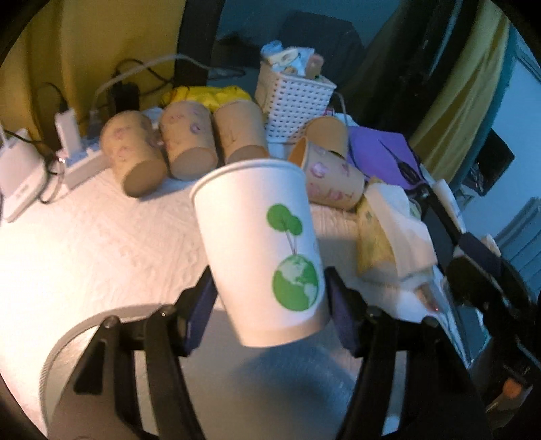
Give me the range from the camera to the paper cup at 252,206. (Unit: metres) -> I'd estimate 0.094 metres.
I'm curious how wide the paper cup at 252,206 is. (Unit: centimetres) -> Close to 5.6 centimetres.
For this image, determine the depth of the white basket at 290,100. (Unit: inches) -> 10.2 inches or so.
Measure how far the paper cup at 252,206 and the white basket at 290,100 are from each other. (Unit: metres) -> ~0.235 metres
